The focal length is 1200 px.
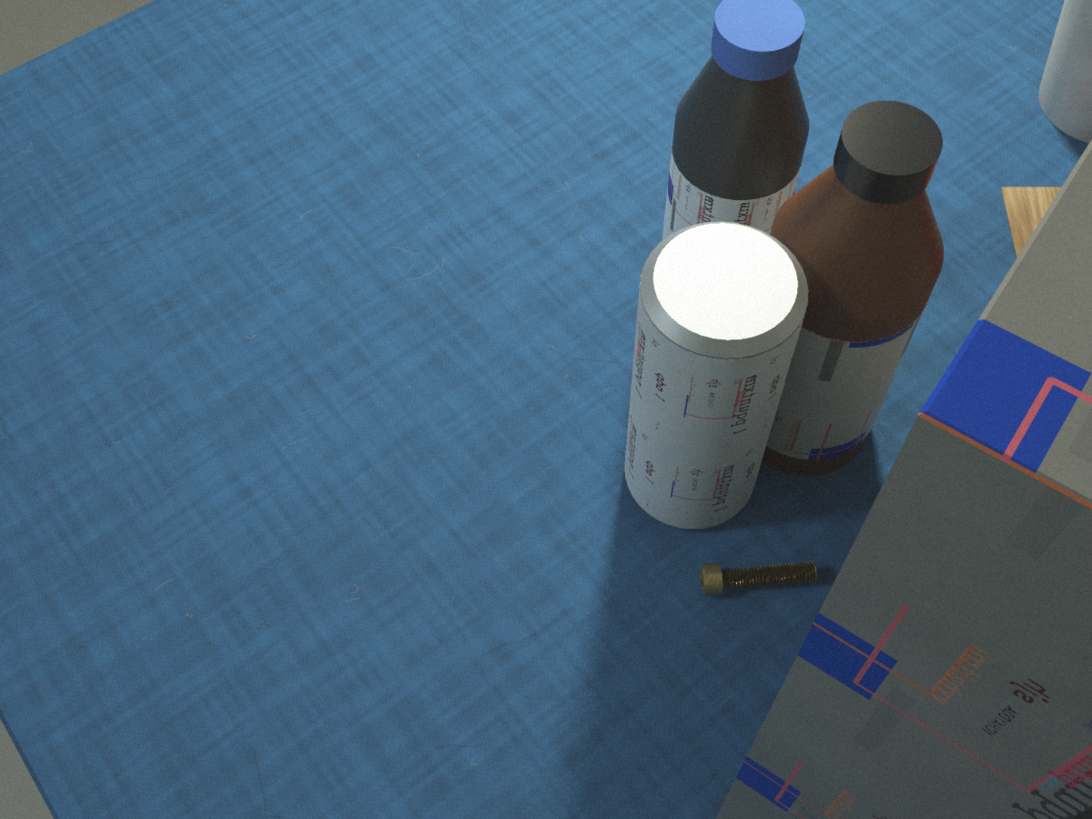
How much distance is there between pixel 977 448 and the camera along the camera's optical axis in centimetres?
16.4

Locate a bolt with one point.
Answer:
(753,576)

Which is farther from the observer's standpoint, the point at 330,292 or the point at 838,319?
the point at 330,292

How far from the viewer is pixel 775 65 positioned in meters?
0.399

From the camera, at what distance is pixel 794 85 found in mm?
419

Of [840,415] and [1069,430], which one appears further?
[840,415]

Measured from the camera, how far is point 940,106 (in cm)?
59.0

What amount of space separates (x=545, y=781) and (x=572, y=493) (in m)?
0.115

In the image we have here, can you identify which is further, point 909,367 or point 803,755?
point 909,367

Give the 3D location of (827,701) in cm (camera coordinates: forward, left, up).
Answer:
(26.5, -6.2, -6.5)

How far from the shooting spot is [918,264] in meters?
0.384

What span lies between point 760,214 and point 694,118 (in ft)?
0.155

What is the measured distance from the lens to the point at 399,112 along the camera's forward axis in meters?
0.595

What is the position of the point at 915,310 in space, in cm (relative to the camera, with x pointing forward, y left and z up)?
(39.9, -12.3, 3.3)

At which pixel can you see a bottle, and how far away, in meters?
[856, 283], 0.383 meters

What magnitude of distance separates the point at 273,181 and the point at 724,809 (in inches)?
14.06

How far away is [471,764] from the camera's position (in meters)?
0.433

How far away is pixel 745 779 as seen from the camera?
0.347m

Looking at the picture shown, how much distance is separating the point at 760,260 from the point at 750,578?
0.451ft
